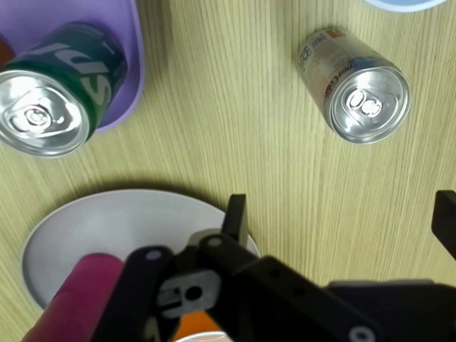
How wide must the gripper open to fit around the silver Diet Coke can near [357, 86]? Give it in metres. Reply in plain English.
A grasp on the silver Diet Coke can near [357, 86] requires a jaw opening of about 0.053 metres.

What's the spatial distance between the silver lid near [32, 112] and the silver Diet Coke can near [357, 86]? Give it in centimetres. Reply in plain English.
The 3D distance between the silver lid near [32, 112] and the silver Diet Coke can near [357, 86] comes to 18.8 centimetres.

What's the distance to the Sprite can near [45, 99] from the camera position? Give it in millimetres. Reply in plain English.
The Sprite can near [45, 99] appears at a camera distance of 190 millimetres.

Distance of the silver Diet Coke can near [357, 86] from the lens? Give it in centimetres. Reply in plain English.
Relative to the camera, the silver Diet Coke can near [357, 86] sits at a depth of 21.3 centimetres.

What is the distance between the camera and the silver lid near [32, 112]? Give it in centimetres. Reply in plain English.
The camera sees the silver lid near [32, 112] at a depth of 19.3 centimetres.

